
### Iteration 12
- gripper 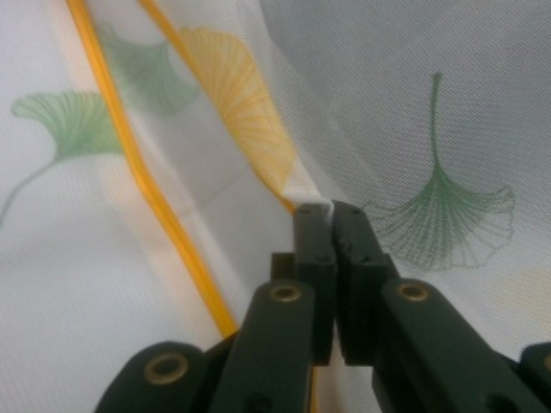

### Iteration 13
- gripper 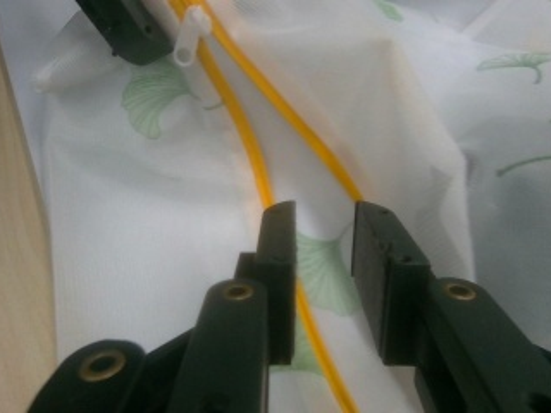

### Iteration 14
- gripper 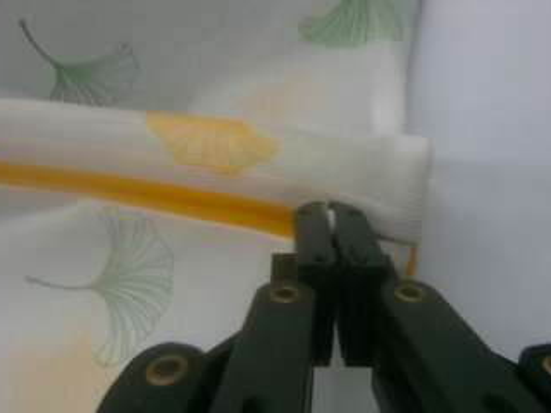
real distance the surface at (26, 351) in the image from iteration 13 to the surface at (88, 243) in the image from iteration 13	48 mm
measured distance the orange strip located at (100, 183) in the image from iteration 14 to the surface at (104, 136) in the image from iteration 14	23 mm
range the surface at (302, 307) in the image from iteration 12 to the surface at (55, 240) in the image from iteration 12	99 mm
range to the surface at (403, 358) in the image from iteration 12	61 mm
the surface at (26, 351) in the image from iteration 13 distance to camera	153 mm
